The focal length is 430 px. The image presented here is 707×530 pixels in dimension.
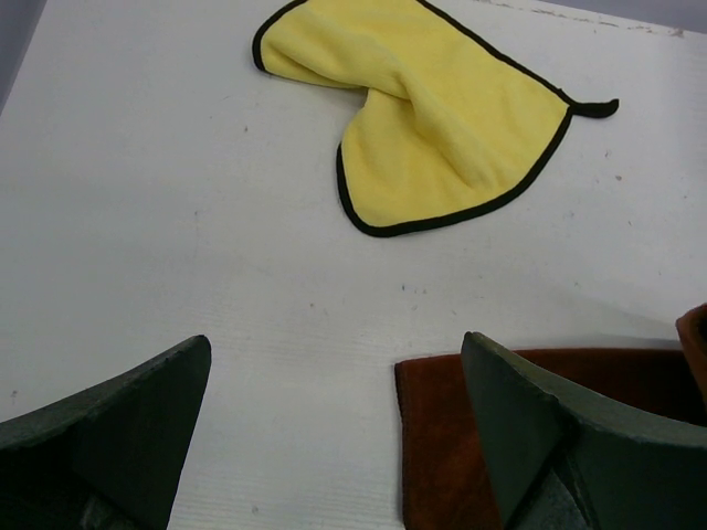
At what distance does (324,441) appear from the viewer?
0.320 metres

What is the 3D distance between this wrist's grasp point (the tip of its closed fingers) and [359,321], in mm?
202

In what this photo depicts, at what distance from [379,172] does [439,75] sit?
12.9 centimetres

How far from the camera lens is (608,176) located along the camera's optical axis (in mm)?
419

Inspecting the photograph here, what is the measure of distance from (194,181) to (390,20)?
0.255 metres

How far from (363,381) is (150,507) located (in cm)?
24.1

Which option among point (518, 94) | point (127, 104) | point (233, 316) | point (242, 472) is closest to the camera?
point (242, 472)

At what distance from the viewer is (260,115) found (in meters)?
0.392

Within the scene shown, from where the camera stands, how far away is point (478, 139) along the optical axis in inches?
15.64

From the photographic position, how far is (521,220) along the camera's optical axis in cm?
39.4

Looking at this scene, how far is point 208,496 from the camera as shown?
30.1 cm

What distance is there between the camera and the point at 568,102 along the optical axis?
434mm

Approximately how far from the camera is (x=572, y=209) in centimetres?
40.3

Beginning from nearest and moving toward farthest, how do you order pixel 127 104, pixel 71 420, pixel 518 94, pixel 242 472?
pixel 71 420 → pixel 242 472 → pixel 127 104 → pixel 518 94

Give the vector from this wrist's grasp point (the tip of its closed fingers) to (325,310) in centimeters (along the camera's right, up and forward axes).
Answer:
(-2.0, -1.0, 20.0)

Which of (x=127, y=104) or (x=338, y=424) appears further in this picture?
(x=127, y=104)

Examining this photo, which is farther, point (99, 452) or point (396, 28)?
point (396, 28)

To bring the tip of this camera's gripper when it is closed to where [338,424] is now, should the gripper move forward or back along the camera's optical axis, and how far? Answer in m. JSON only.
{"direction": "forward", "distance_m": 0.176}

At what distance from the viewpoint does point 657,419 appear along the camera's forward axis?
0.078 meters

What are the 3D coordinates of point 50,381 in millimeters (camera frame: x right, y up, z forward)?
(-226, -82, 310)

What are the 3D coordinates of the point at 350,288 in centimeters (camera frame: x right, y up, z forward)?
(-0.8, -1.7, 35.6)

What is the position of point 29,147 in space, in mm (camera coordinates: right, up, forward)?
(-279, 102, 358)

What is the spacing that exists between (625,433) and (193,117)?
40.4 centimetres

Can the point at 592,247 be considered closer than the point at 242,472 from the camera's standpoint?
No

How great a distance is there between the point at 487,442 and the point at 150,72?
0.421m

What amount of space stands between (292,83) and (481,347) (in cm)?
35.4

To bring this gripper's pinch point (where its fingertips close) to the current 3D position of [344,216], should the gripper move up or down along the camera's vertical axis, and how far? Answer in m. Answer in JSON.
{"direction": "up", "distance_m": 0.069}
